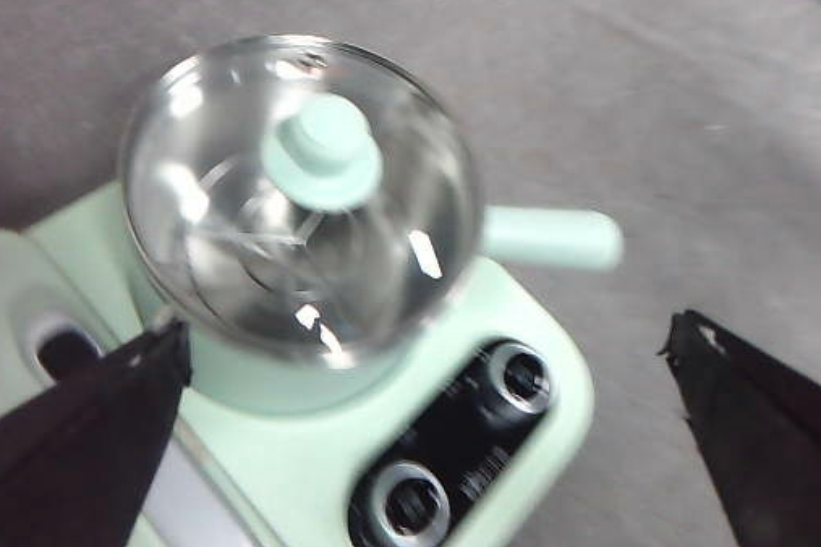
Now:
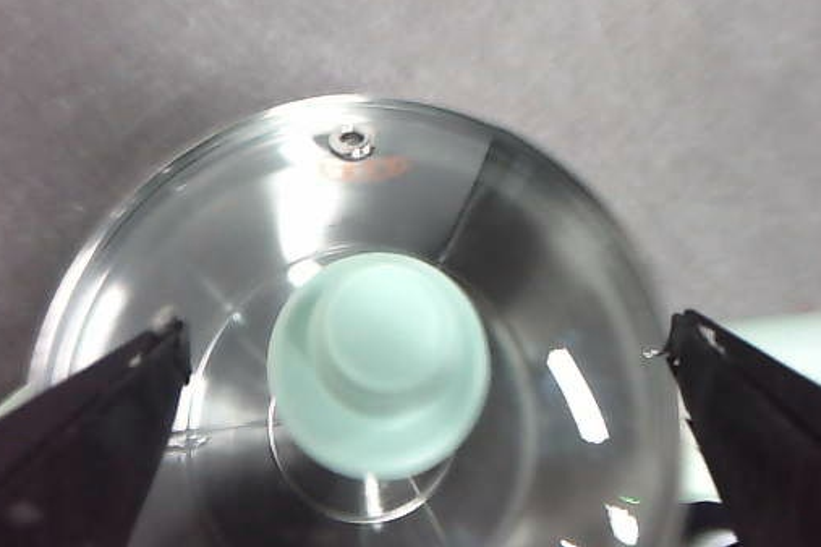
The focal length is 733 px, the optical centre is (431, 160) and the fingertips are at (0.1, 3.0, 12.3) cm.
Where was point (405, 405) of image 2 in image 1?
[335, 172]
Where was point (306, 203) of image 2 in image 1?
[279, 102]
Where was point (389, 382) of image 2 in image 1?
[331, 150]
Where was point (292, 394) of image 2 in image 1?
[276, 163]
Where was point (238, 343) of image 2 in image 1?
[224, 187]
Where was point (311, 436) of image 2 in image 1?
[287, 182]
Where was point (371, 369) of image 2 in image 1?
[321, 144]
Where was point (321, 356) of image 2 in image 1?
[297, 137]
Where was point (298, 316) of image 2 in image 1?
[283, 128]
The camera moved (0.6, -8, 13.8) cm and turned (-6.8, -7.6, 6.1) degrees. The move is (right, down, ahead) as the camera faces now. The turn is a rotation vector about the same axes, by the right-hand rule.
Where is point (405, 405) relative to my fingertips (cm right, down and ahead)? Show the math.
Match in image 1: (335, 172)
Lens distortion: small
With the camera's turn undone = (335, 172) rotated by (6.8, 7.6, -6.1) degrees = (430, 90)
Parallax in y = 90 - 405 = -315 px
Pixels from centre = 90 - 160 = -70 px
Depth = (focal length × move down - pixels from centre × move ahead) / parallax = (733 × (-8) - (-70) × 13.8) / (-315) = (-5864 - (-966)) / (-315) = -4898 / (-315) = 15.5 cm
Right of the camera = (x - centre x) × depth / focal length = (405 - 431) × 15.5 / 733 = -0.5 cm
Down from the camera = (y - centre y) × depth / focal length = (405 - 160) × 15.5 / 733 = 5.2 cm
Offset = (right, down, depth) - fingertips = (-0.5, 5.2, 15.5) - (0.1, 3.0, 12.3) = (-0.6, 2.2, 3.2) cm
Between the fingers? no
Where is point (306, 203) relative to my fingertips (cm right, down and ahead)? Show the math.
Match in image 1: (279, 102)
Lens distortion: small
With the camera's turn undone = (279, 102) rotated by (6.8, 7.6, -6.1) degrees = (367, 27)
Parallax in y = 27 - 203 = -176 px
Pixels from centre = 27 - 160 = -133 px
Depth = (focal length × move down - pixels from centre × move ahead) / parallax = (733 × (-8) - (-133) × 13.8) / (-176) = (-5864 - (-1835.4)) / (-176) = -4028.6 / (-176) = 22.9 cm
Right of the camera = (x - centre x) × depth / focal length = (306 - 431) × 22.9 / 733 = -3.9 cm
Down from the camera = (y - centre y) × depth / focal length = (203 - 160) × 22.9 / 733 = 1.3 cm
Offset = (right, down, depth) - fingertips = (-3.9, 1.3, 22.9) - (0.1, 3.0, 12.3) = (-4.0, -1.7, 10.6) cm
Between the fingers? no
